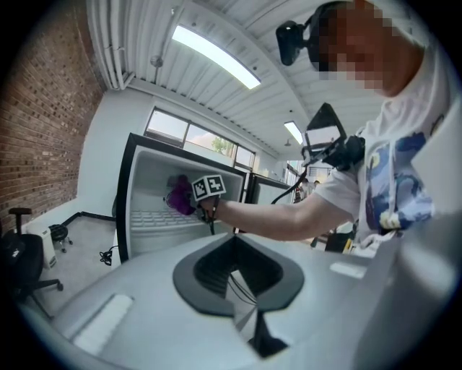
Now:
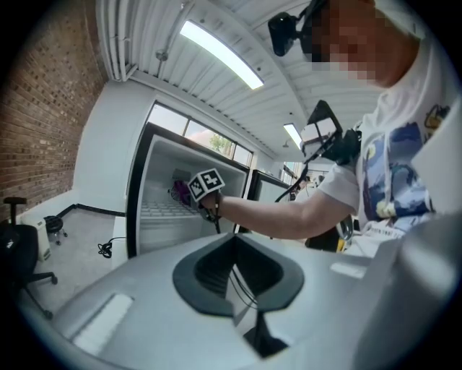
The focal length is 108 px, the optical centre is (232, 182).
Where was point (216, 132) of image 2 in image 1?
[217, 135]
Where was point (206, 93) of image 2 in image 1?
[204, 96]
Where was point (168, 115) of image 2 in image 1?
[168, 121]
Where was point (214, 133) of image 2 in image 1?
[216, 136]
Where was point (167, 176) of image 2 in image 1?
[161, 184]
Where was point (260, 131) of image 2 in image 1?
[261, 131]
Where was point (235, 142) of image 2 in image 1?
[237, 143]
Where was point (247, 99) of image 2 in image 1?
[246, 99]
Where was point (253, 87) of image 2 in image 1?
[251, 86]
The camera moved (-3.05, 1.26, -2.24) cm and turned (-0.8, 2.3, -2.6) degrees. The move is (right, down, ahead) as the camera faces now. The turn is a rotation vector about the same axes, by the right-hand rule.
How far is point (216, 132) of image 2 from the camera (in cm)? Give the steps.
In image 1: (217, 135)
Lens distortion: small
Without the rotation = (217, 135) rotated by (0.8, -2.3, 2.6) degrees = (215, 132)
Disparity in x = 215 − 216 = -1 px, too small to triangulate
Estimated depth ≈ 292.7 cm
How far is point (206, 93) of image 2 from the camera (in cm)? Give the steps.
In image 1: (204, 96)
Lens distortion: too large to triangulate
Estimated depth ≈ 182.9 cm
